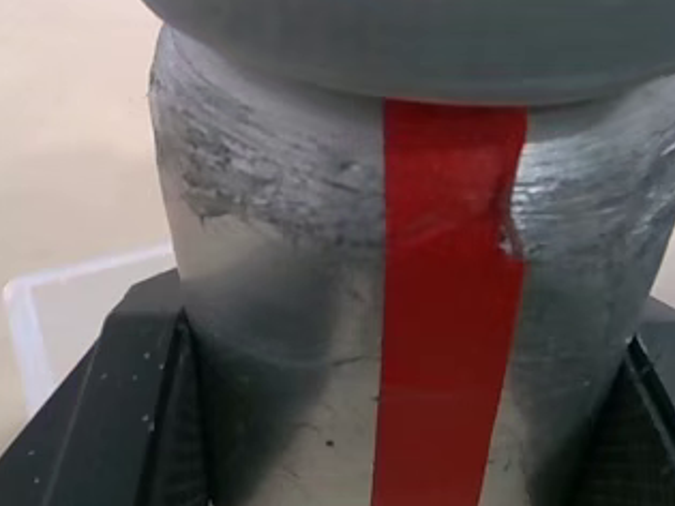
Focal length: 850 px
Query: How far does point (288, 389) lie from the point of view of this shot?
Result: Its depth is about 6.9 cm.
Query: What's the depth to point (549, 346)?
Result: It's about 6.5 cm away.
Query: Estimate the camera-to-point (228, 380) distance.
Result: I'd say 7.4 cm.
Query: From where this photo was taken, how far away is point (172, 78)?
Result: It's 6.5 cm away.
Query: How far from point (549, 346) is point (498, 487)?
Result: Roughly 1.6 cm in a straight line.
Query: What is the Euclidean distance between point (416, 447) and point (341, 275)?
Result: roughly 1.7 cm
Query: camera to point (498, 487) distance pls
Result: Roughly 7.4 cm.
